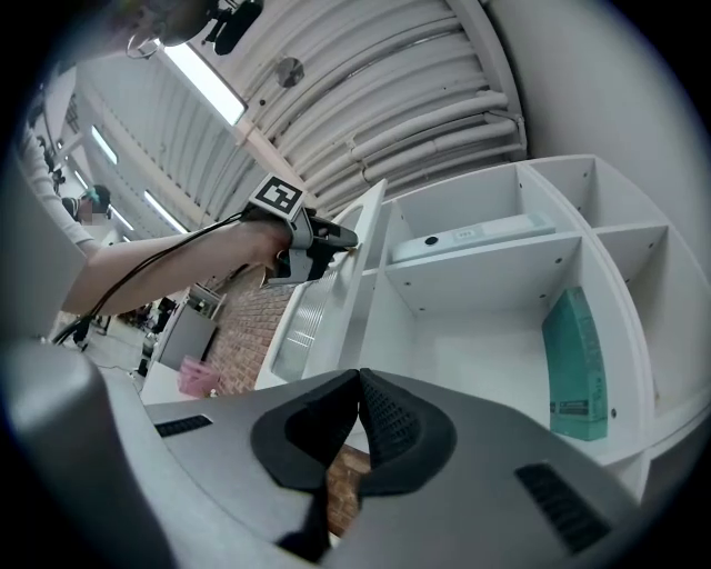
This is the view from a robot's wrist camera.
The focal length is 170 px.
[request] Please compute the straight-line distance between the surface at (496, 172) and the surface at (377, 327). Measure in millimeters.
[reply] roughly 576 mm
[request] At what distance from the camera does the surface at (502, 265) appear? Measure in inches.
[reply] roughly 10.7 in
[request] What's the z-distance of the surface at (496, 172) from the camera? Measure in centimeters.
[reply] roughly 37.4 cm
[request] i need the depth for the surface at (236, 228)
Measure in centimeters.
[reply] roughly 20.4 cm
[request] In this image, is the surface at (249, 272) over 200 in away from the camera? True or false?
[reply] false
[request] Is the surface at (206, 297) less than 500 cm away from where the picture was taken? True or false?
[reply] true
